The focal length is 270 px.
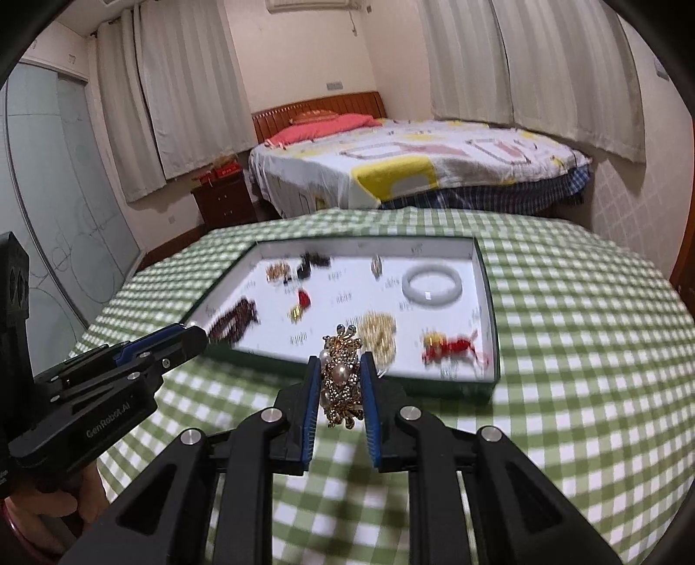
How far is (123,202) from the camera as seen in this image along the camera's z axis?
1.76 metres

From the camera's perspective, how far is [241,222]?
2105mm

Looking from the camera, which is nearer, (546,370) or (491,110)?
(546,370)

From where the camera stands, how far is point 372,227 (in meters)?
0.41

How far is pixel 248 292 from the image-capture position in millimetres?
352

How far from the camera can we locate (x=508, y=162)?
2.186 ft

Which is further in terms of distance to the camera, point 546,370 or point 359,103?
point 359,103

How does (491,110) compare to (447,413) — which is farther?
(491,110)

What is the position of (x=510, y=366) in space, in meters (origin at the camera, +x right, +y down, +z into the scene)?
(0.146, 0.058, 0.187)

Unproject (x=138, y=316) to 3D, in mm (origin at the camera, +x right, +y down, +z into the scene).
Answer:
(-359, 33, 379)

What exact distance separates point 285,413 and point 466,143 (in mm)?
1031

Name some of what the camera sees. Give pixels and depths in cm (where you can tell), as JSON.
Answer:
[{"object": "white bangle", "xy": [430, 283]}, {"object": "green tray", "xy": [482, 279], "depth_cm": 24.5}, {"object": "gold brooch", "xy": [341, 376], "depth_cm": 11.6}]

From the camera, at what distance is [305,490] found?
148 mm

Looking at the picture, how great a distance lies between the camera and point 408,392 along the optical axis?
0.615 ft

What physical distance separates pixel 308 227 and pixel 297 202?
590 millimetres

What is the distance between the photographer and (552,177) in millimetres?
725

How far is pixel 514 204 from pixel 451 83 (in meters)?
1.39

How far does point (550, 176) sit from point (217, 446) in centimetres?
121.6
